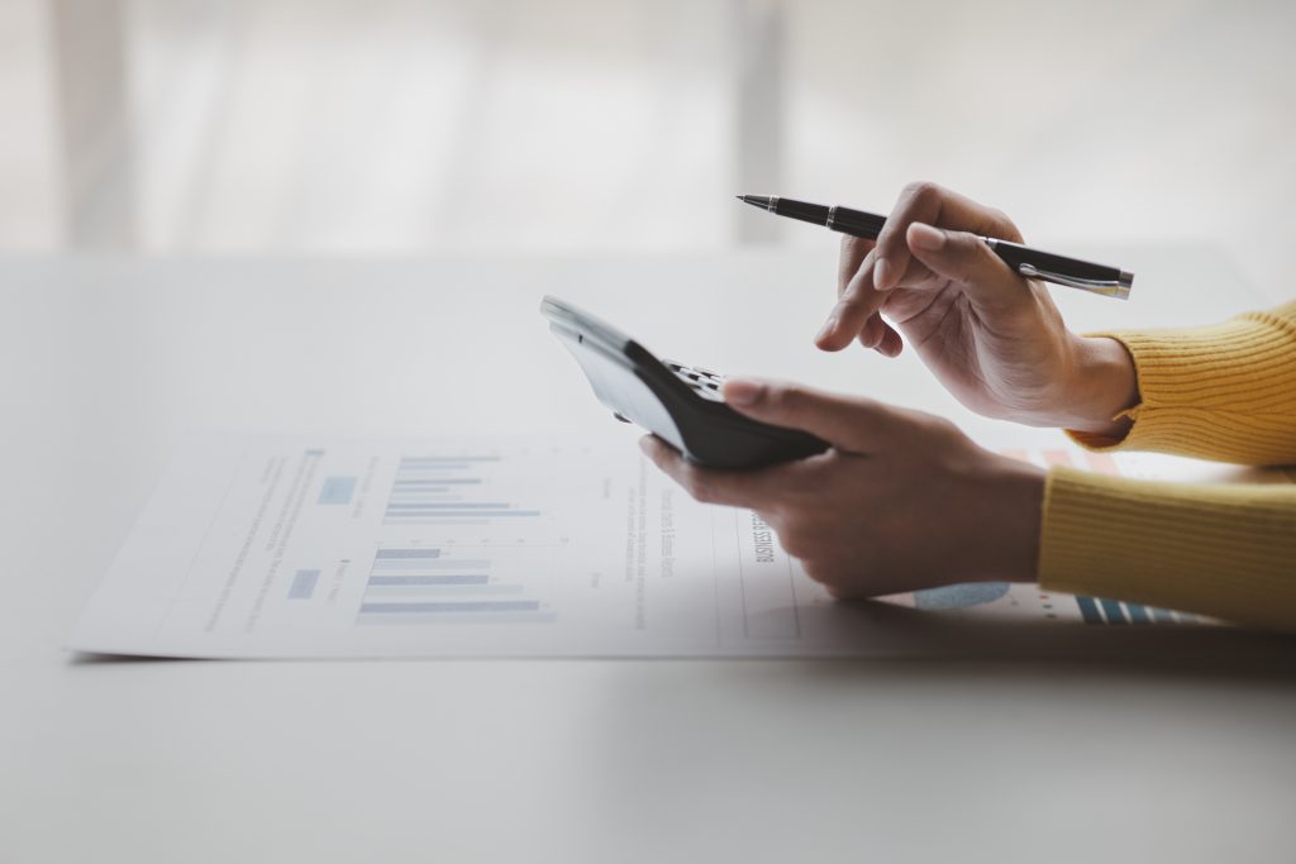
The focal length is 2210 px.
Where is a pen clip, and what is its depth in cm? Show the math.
Pixel: (1078, 282)
Edges: (1018, 268), (1129, 292)
Size in pixels = √((1129 - 1018)² + (292 - 268)²) = 114 px
Actual size ≈ 4.0 cm
Distance = focal length · actual size / size in pixels = 2210 · 4.0 / 114 = 77.5 cm
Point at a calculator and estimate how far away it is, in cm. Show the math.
Pixel: (670, 397)
Edges: (541, 313), (803, 457)
Size in pixels = √((803 - 541)² + (457 - 313)²) = 299 px
Actual size ≈ 9.3 cm
Distance = focal length · actual size / size in pixels = 2210 · 9.3 / 299 = 68.7 cm
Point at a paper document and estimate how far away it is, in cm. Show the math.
Pixel: (490, 562)
Edges: (124, 547), (1190, 616)
Size in pixels = √((1190 - 124)² + (616 - 547)²) = 1068 px
Actual size ≈ 35.3 cm
Distance = focal length · actual size / size in pixels = 2210 · 35.3 / 1068 = 73.0 cm
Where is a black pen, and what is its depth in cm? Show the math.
Pixel: (1003, 247)
Edges: (738, 196), (1130, 285)
Size in pixels = √((1130 - 738)² + (285 - 196)²) = 402 px
Actual size ≈ 14.1 cm
Distance = focal length · actual size / size in pixels = 2210 · 14.1 / 402 = 77.5 cm
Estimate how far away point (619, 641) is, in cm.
69.3
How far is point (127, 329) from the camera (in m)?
0.940
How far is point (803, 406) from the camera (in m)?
0.670
